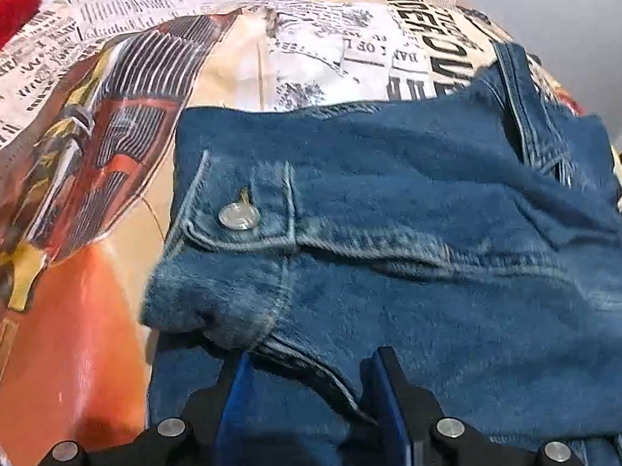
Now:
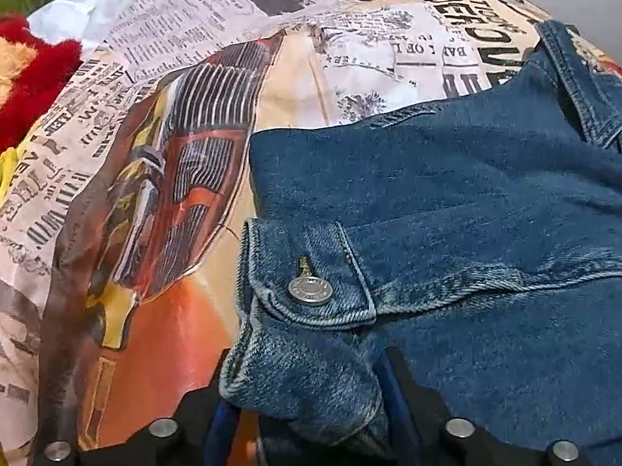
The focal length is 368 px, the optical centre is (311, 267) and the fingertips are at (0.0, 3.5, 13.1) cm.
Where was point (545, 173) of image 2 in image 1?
[477, 182]
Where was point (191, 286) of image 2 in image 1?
[98, 253]
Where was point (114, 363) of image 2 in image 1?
[17, 325]
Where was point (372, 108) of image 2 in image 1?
[310, 99]
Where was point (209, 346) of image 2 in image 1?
[108, 314]
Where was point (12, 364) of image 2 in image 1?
out of view
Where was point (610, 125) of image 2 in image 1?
[551, 151]
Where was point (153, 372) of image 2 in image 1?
[53, 337]
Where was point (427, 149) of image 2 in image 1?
[359, 144]
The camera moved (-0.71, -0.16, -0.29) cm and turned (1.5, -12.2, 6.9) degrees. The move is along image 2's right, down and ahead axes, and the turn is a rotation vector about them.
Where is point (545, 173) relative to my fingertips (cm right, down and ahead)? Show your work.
Same point in image 1: (477, 182)
Lens distortion: too large to triangulate
Depth by eye ≈ 17.6 cm
Right of the camera ≈ 13.5 cm
Down from the camera ≈ -5.4 cm
From the fingertips = (right, down, depth) − fingertips = (13.5, -5.4, 17.6) − (0.0, 3.5, 13.1) = (13.5, -8.9, 4.5) cm
Would closing now pinch that exact spot? no
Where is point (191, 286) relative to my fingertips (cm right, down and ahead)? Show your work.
Same point in image 1: (98, 253)
Lens distortion: too large to triangulate
Depth by eye ≈ 17.1 cm
Right of the camera ≈ -5.8 cm
Down from the camera ≈ 0.9 cm
From the fingertips = (right, down, depth) − fingertips = (-5.8, 0.9, 17.1) − (0.0, 3.5, 13.1) = (-5.8, -2.6, 4.0) cm
Would closing now pinch that exact spot? no
